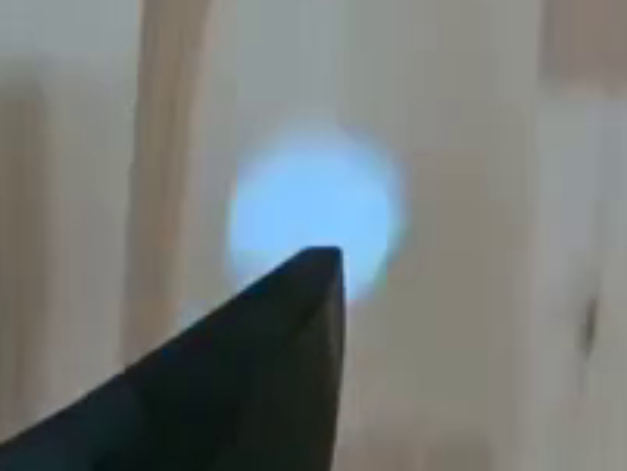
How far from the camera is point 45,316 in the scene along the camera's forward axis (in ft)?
0.753

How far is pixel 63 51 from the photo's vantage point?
0.749ft

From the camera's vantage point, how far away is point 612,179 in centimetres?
20.9

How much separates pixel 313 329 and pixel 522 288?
12.9 centimetres

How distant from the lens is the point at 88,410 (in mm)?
74

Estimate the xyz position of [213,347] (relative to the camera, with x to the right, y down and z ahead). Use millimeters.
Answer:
(-8, 9, 83)

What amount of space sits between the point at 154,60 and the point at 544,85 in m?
0.085

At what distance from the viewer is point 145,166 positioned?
226mm

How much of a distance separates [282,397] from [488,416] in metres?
0.139

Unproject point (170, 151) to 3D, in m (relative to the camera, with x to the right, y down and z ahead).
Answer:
(-0.030, -0.019, 0.225)

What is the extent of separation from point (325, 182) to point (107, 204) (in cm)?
4.8

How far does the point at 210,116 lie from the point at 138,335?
0.049 meters

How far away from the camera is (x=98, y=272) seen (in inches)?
8.95

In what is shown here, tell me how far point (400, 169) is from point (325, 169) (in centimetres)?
1.6

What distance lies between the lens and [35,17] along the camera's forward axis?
22.9 cm

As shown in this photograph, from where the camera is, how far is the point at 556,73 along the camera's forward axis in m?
0.211

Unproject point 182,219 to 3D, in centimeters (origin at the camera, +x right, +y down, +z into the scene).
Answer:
(-2.7, -0.4, 22.4)

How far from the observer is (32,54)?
0.229 metres
